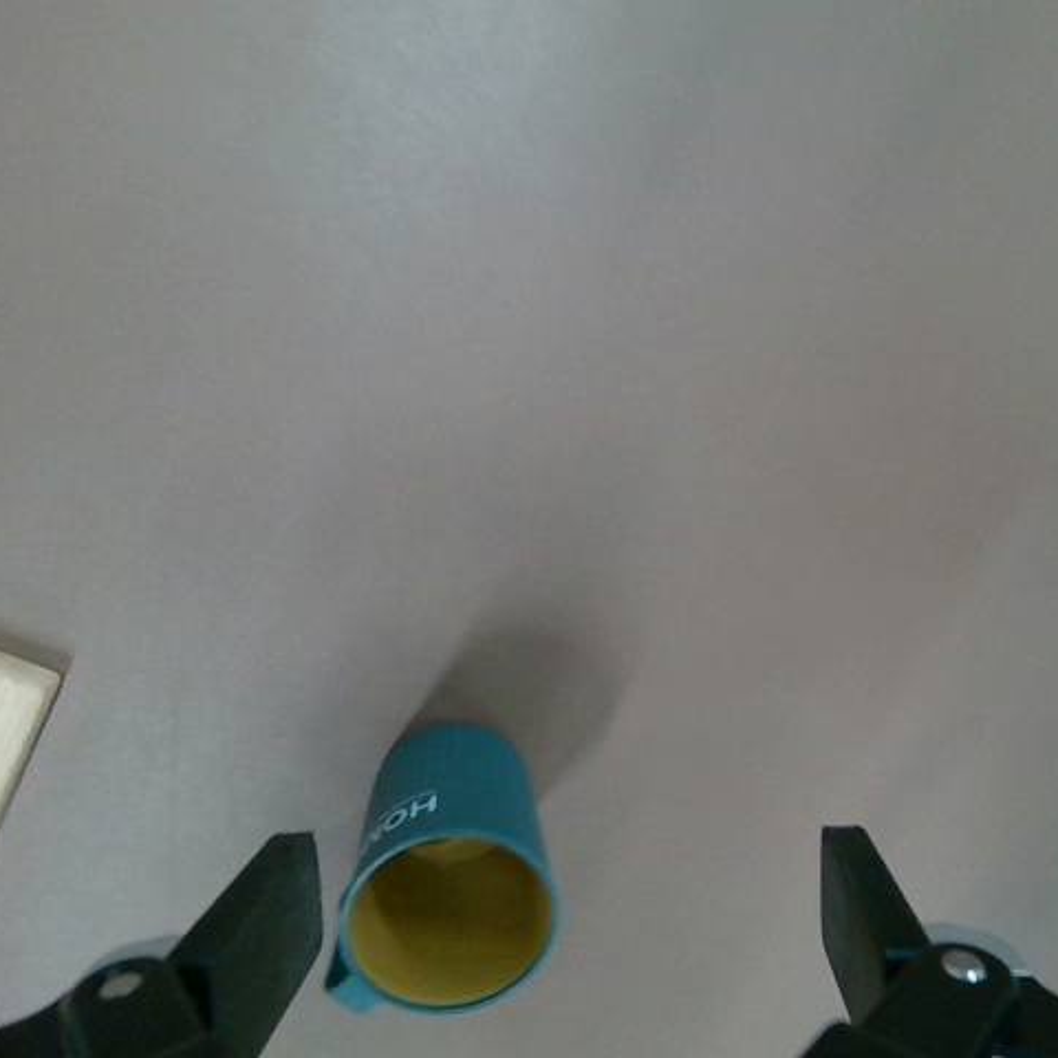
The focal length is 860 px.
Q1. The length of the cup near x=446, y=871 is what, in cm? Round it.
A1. approx. 12 cm

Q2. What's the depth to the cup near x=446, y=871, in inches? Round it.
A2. approx. 15 in

